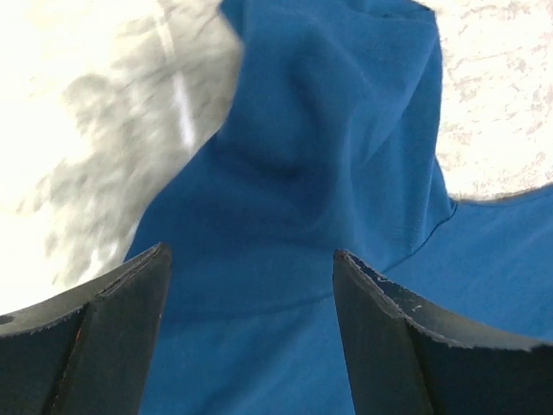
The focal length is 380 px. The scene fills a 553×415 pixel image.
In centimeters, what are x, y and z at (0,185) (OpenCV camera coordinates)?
(-10.7, -0.8, 14.2)

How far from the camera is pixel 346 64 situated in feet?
0.51

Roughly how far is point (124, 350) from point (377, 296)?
0.231 ft

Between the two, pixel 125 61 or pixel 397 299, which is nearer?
pixel 397 299

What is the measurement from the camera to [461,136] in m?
0.23

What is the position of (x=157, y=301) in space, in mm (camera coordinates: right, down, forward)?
(-42, 34, 133)

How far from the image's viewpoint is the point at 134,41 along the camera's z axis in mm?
151

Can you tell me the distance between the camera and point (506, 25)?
0.23 meters

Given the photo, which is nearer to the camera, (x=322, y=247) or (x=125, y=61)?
(x=125, y=61)

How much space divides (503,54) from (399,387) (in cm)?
23.5

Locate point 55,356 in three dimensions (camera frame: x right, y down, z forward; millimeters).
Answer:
(-42, 28, 69)

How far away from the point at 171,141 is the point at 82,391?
0.11 metres

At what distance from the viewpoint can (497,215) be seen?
254 mm

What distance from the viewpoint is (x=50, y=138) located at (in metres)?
0.14

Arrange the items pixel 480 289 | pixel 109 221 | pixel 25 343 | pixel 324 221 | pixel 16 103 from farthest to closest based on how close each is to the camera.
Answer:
pixel 480 289 → pixel 324 221 → pixel 109 221 → pixel 16 103 → pixel 25 343

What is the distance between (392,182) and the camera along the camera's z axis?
0.21 meters

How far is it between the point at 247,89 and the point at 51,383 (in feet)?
0.41

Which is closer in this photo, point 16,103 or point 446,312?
point 446,312

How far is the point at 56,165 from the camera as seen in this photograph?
148 millimetres

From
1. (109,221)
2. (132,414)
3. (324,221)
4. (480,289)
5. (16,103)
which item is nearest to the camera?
(132,414)

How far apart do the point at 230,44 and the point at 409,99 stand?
0.09 meters

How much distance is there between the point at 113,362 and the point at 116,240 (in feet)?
0.26

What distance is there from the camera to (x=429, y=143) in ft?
0.67
